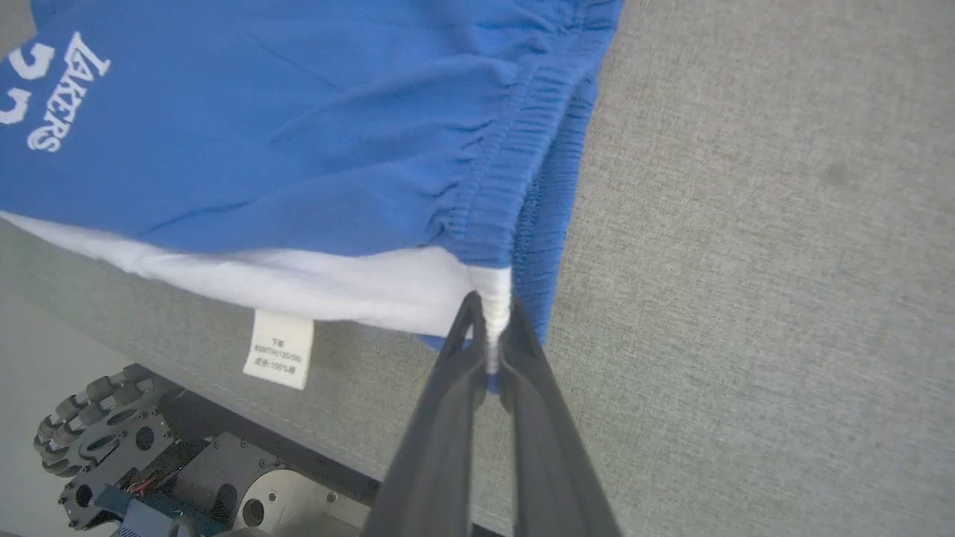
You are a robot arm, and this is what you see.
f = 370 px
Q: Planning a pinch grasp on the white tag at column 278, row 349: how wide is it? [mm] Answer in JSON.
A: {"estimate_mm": 22}
